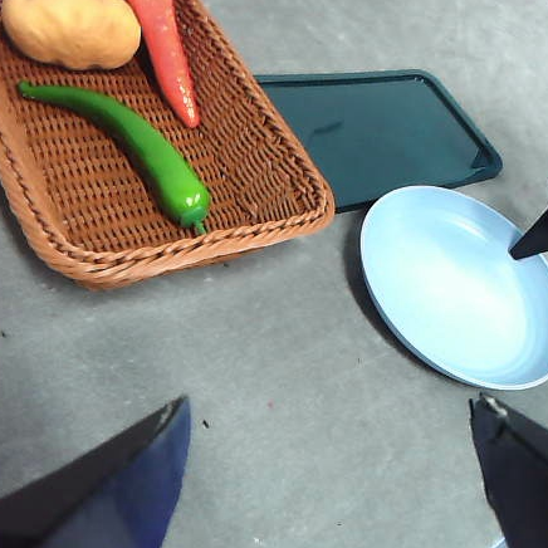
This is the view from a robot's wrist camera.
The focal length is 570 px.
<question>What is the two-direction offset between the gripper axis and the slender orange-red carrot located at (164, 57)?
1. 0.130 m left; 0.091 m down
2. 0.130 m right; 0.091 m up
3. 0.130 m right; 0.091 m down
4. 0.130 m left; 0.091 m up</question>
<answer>4.</answer>
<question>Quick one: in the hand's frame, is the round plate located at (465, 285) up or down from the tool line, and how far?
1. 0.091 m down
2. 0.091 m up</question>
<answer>1.</answer>
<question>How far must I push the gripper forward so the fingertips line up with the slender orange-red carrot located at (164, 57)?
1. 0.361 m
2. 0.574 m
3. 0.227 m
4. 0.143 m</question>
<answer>1.</answer>
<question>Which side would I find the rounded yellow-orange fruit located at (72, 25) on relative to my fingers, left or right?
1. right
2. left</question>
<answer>2.</answer>
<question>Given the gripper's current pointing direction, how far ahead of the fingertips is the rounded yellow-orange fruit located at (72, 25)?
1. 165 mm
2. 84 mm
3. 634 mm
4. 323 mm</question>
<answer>4.</answer>
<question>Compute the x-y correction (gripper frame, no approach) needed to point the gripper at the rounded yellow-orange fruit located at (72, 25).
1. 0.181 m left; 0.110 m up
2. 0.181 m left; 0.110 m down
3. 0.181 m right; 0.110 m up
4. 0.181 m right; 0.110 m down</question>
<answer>1.</answer>
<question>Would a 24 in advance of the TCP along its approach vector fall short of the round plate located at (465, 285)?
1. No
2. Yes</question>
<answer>1.</answer>
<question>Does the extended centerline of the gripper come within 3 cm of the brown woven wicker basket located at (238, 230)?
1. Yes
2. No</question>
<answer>2.</answer>
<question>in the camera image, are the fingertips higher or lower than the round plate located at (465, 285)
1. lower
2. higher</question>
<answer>1.</answer>
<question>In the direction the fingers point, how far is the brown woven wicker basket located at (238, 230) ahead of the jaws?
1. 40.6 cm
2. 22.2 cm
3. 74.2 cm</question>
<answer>2.</answer>
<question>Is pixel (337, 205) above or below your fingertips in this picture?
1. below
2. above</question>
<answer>2.</answer>
